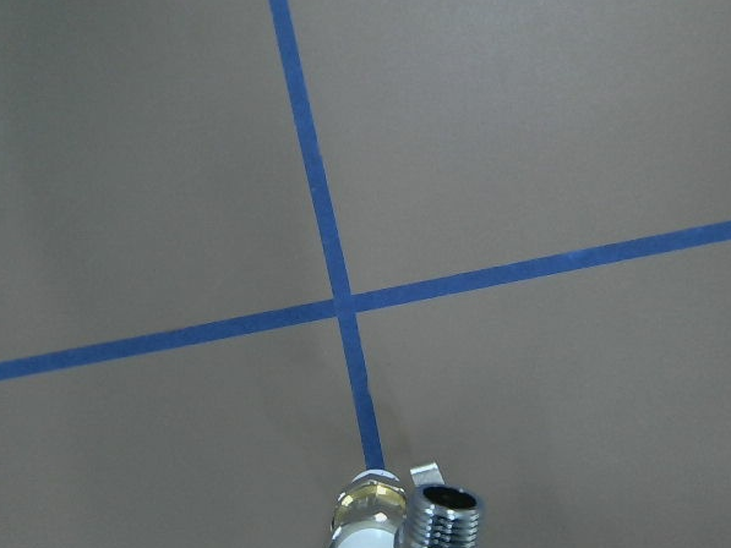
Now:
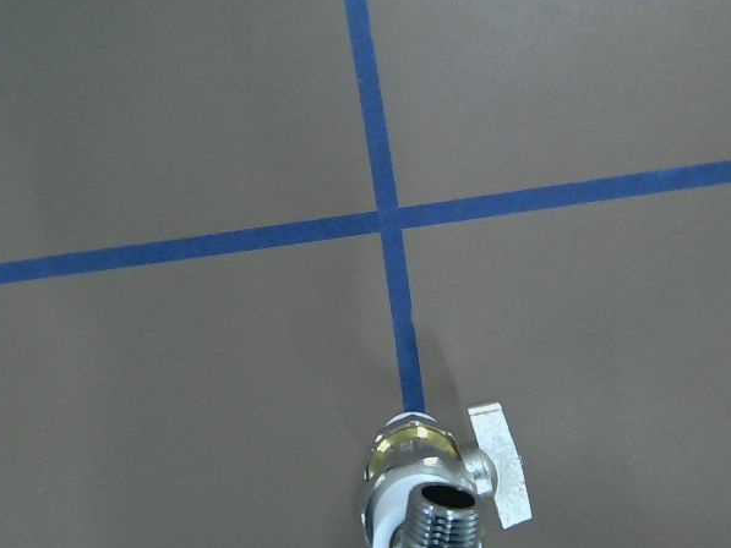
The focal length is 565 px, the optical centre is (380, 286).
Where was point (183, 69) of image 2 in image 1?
[160, 186]
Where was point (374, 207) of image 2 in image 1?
[330, 295]
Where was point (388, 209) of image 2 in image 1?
[343, 297]
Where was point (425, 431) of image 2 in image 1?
[381, 488]
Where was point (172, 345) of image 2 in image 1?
[162, 424]
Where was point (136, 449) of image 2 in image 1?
[135, 516]
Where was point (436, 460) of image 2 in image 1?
[385, 516]
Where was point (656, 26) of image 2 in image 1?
[559, 131]
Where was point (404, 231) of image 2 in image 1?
[357, 315]
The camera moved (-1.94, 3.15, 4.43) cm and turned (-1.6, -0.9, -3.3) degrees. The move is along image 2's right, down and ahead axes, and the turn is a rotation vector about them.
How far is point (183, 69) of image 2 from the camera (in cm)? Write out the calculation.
In image 1: (160, 186)
Lens distortion: small
Without the rotation = (160, 186) rotated by (1.6, 0.9, 3.3) degrees = (176, 158)
Parallax in y = 158 - 69 = 89 px
Pixels from centre = 158 - 286 = -128 px
Depth = (focal length · move down - pixels from centre · move ahead) / parallax = (565 · 3.15 - (-128) · 4.43) / 89 = (1779.75 - (-567.04)) / 89 = 2346.79 / 89 = 26.4 cm
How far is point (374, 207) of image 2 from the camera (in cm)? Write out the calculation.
In image 1: (330, 295)
Lens distortion: small
Without the rotation = (330, 295) rotated by (1.6, 0.9, 3.3) degrees = (339, 277)
Parallax in y = 277 - 207 = 70 px
Pixels from centre = 277 - 286 = -9 px
Depth = (focal length · move down - pixels from centre · move ahead) / parallax = (565 · 3.15 - (-9) · 4.43) / 70 = (1779.75 - (-39.87)) / 70 = 1819.62 / 70 = 26.0 cm
